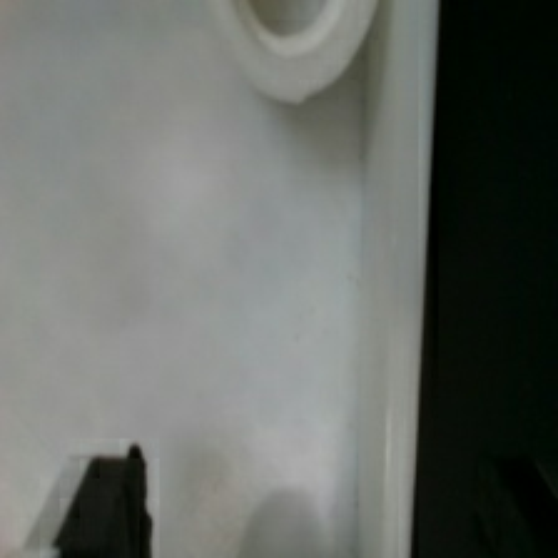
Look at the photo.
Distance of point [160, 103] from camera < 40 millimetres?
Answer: No.
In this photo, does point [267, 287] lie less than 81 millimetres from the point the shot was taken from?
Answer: No.
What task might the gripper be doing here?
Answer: Possibly reaching for a ring-shaped object
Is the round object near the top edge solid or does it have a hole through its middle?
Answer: It has an open hole in its middle.
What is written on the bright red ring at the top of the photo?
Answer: The ring is white, with no visible writing
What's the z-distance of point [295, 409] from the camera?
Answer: 117 millimetres.
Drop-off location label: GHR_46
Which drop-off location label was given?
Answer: GHR_46
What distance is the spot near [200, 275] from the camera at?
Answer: 108 millimetres.
